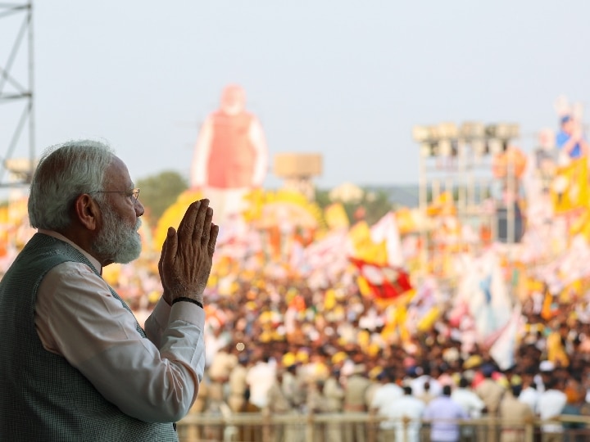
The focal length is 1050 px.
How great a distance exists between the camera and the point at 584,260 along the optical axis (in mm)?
14281

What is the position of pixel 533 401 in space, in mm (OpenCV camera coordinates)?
(1575, 1195, 6941)

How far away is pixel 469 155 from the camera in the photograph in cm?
1817

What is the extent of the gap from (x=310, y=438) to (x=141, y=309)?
5.93 metres

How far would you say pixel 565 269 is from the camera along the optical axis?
14117mm

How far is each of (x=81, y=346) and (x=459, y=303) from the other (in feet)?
38.6

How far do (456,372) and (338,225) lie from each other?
9761mm

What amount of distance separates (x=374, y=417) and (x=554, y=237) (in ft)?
32.1

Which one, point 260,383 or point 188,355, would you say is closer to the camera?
point 188,355

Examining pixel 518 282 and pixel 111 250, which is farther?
pixel 518 282

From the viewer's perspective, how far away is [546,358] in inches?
376

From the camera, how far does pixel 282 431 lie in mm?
7762

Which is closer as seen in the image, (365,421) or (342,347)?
(365,421)

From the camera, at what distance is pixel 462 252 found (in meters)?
16.7

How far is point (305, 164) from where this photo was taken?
20.3 m

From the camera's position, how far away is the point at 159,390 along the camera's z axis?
129 centimetres

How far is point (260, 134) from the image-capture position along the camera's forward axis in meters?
19.1

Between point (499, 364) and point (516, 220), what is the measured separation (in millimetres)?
7190

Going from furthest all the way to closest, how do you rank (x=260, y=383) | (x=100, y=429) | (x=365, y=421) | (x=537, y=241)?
(x=537, y=241), (x=260, y=383), (x=365, y=421), (x=100, y=429)

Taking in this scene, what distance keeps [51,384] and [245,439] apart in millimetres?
6896

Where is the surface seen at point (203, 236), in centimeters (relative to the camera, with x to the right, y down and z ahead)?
(-13, 2, 146)

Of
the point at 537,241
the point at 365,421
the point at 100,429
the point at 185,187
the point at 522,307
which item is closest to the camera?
the point at 100,429

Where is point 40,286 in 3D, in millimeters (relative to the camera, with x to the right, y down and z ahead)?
(-325, 83, 1339)
